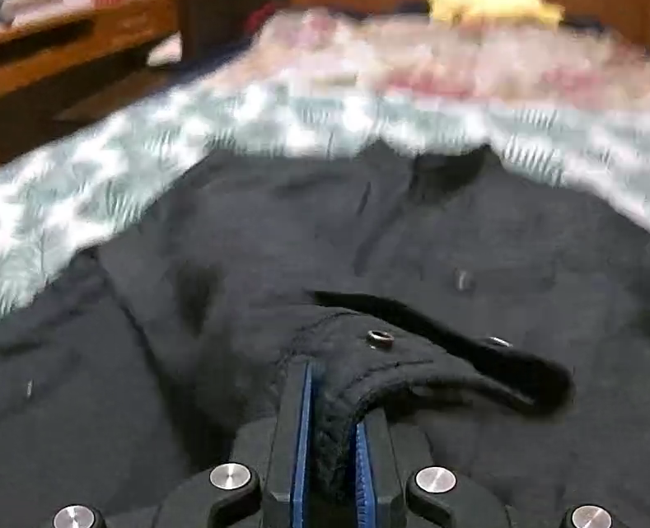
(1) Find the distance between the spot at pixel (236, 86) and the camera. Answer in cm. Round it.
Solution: 110 cm
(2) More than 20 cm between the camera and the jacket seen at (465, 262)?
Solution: yep
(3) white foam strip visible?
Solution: nope
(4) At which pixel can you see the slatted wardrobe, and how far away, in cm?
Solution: can't see any slatted wardrobe
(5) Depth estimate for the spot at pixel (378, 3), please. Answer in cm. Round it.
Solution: 168 cm
